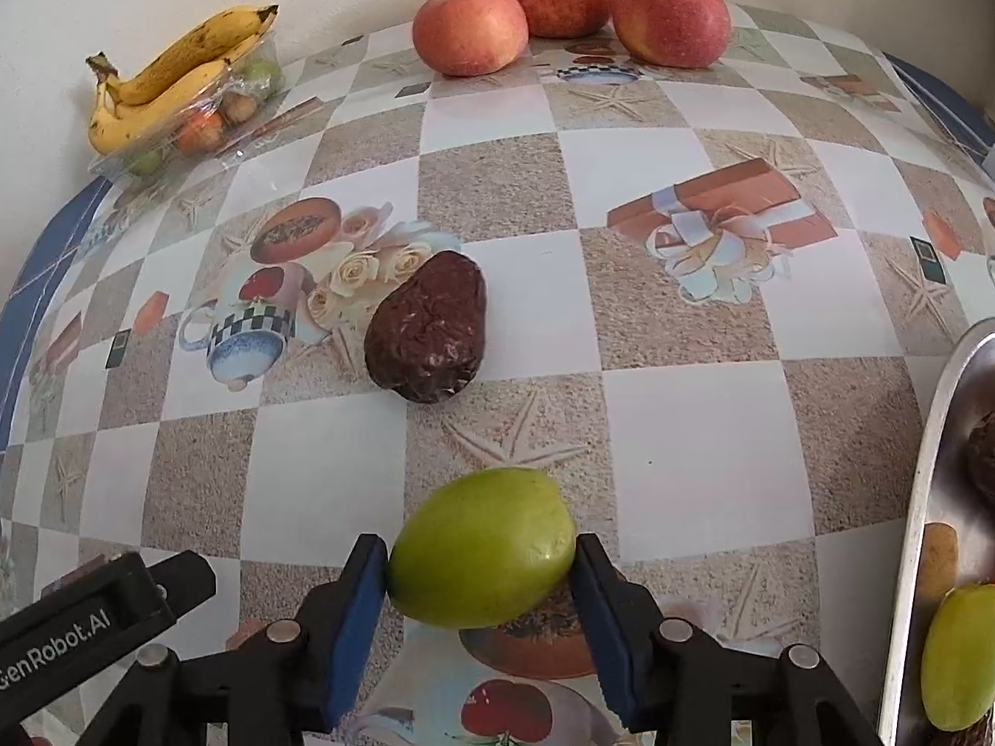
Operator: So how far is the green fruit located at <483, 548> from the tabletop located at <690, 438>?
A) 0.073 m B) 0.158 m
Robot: A
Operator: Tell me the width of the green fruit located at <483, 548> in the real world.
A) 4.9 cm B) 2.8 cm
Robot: A
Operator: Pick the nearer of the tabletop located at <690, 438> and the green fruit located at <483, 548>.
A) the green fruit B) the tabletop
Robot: A
